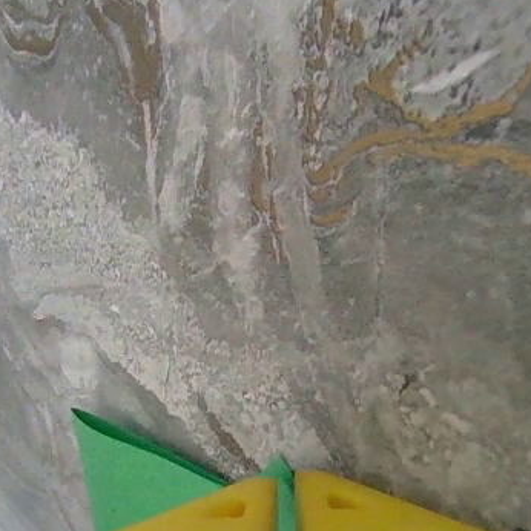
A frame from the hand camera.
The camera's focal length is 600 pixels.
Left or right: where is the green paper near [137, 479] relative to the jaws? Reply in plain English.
The green paper near [137, 479] is positioned to the gripper's left.
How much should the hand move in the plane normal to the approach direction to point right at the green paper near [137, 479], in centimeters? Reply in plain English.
The sideways and vertical offset from the gripper's axis to the green paper near [137, 479] is 3.3 centimeters to the left and 2.5 centimeters down.
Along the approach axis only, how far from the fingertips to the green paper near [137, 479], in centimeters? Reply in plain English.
For the fingertips to be even with the green paper near [137, 479], the arm must advance 3.1 centimeters.
